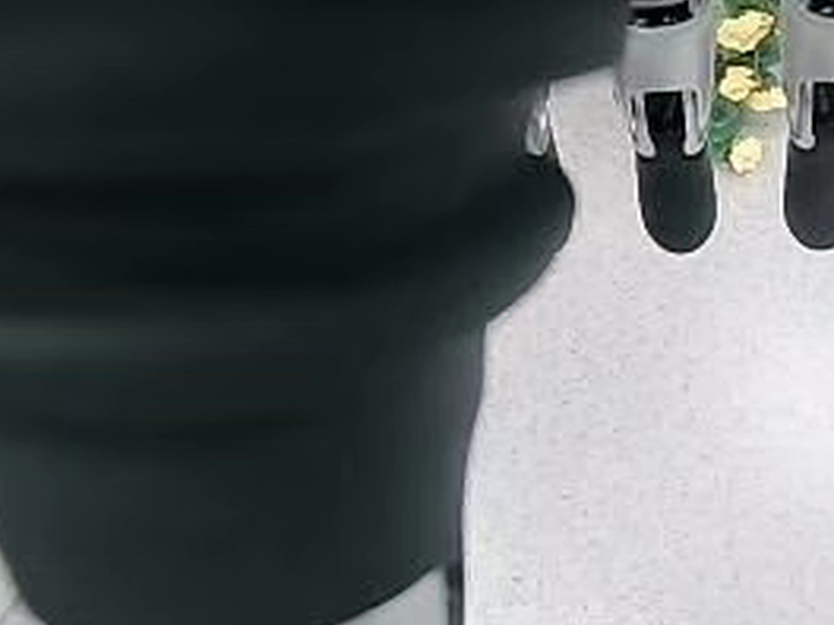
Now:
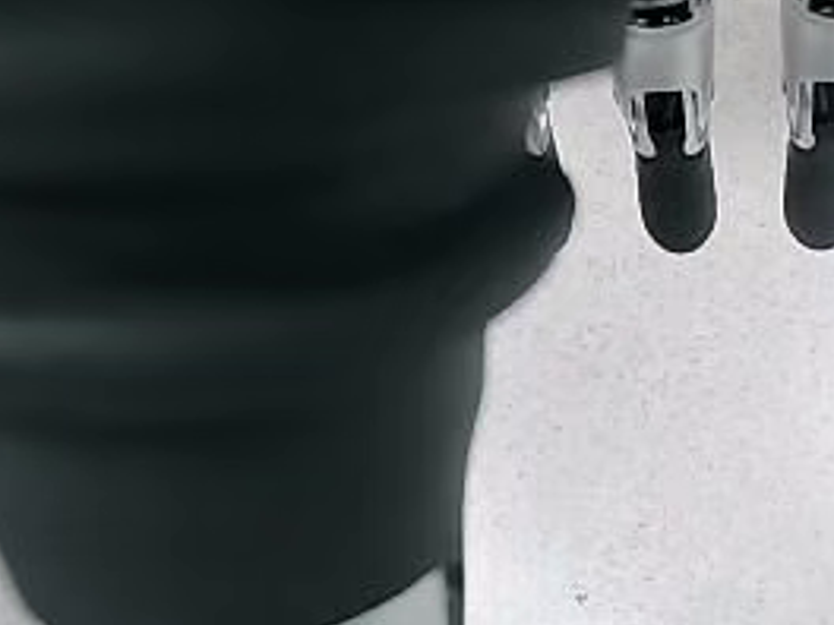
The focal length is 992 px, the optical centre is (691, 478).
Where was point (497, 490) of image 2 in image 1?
hidden
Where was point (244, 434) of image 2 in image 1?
on the gripper
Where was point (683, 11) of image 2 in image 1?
on the gripper
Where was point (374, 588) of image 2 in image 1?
on the gripper
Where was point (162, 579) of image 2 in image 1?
on the gripper
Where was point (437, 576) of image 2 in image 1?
on the gripper
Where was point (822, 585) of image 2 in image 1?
out of view
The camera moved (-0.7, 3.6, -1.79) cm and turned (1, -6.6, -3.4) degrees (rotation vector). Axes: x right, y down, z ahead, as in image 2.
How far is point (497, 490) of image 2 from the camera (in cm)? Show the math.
Same point in image 1: hidden, so can't triangulate
Depth ≈ 62.2 cm
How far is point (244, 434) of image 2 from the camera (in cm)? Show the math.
Same point in image 1: it moves with the camera, so can't triangulate
Depth ≈ 6.0 cm
